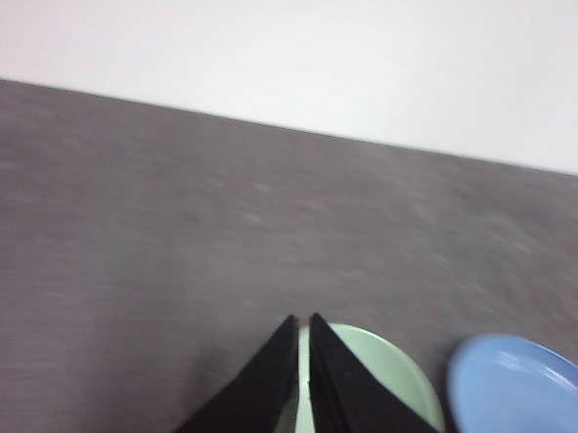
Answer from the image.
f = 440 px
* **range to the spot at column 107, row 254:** 17.9 in
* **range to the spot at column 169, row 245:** 19.2 in
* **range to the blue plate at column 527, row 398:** 17.3 in
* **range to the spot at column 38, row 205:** 19.1 in
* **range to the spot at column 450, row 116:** 32.3 in
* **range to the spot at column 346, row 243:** 22.4 in
